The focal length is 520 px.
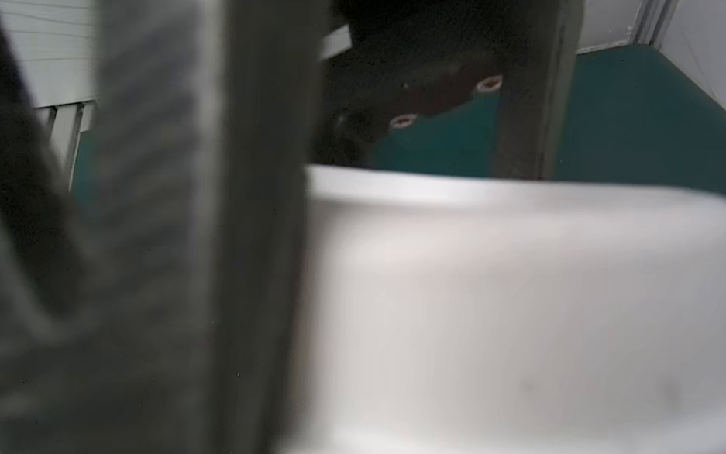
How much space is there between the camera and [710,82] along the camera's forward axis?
2.337 feet

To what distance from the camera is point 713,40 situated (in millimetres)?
702

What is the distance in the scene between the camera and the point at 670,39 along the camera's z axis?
78.1cm

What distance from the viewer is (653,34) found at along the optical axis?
2.598ft

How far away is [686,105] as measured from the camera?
0.674 metres

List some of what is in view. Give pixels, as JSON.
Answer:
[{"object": "cup", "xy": [516, 350]}]

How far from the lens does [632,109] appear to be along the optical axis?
0.664 m
